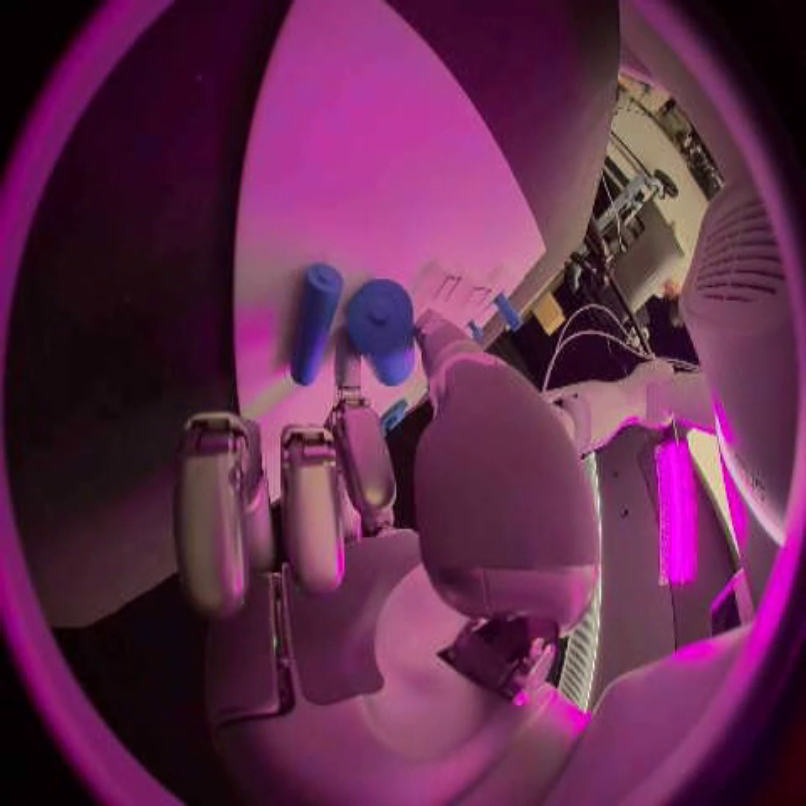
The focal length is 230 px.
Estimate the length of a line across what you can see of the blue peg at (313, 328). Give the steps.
Actual size ≈ 5.0 cm
Edges: (304, 386), (325, 263)
Apparent size = √((325 − 304)² + (386 − 263)²) = 125 px
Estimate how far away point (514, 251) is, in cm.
20.2
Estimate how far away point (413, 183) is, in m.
0.078
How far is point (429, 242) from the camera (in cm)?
11.3
